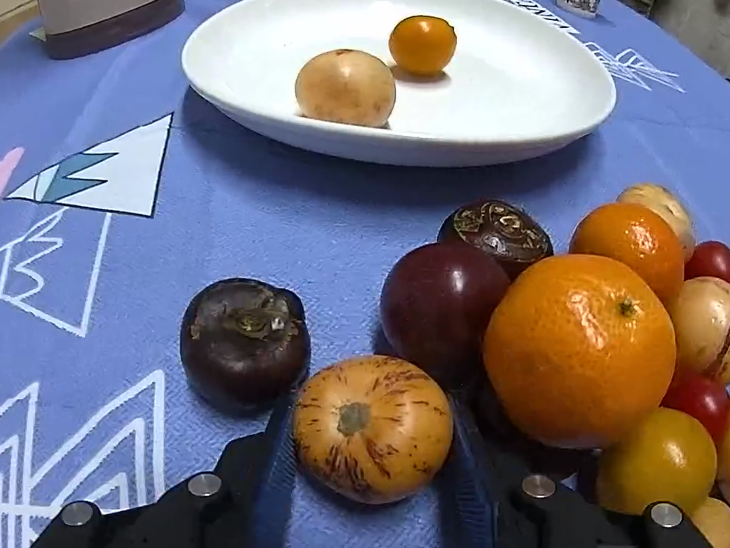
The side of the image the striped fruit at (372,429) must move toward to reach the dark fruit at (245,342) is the left.
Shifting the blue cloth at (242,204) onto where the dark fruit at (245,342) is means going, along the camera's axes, 2 cm to the right, 5 cm down and 6 cm back.
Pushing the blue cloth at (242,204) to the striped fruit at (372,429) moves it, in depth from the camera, closer
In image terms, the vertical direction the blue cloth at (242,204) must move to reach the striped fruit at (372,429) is down.
